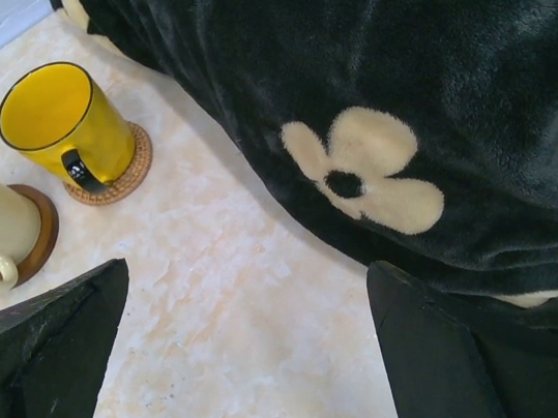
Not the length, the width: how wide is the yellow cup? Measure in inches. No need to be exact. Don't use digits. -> three inches
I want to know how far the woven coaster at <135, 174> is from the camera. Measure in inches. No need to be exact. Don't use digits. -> sixteen inches
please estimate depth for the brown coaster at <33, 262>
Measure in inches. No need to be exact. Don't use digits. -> fifteen inches
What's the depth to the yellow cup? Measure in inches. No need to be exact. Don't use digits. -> fifteen inches
